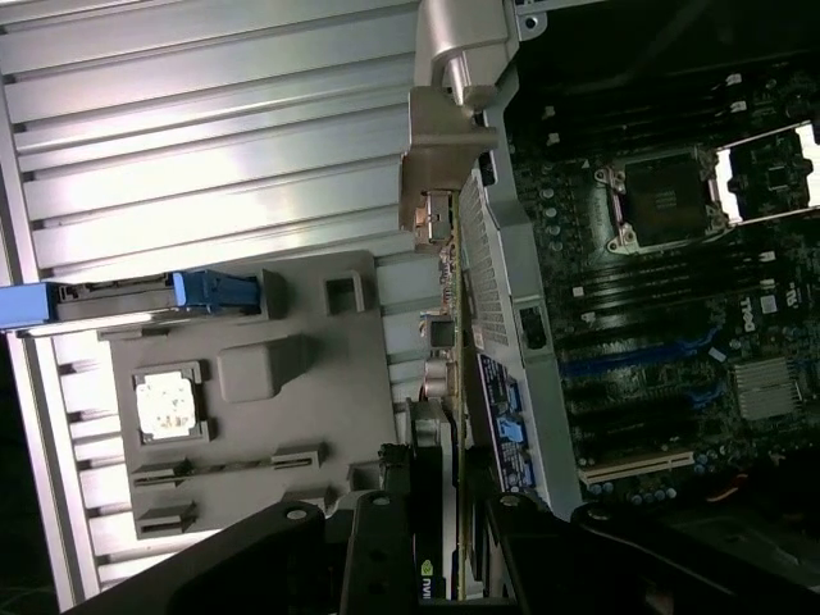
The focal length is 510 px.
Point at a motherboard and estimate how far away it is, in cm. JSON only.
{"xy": [668, 195], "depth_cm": 38.7}
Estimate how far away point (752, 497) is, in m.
0.341
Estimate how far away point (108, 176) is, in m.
0.408
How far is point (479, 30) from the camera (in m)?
0.238
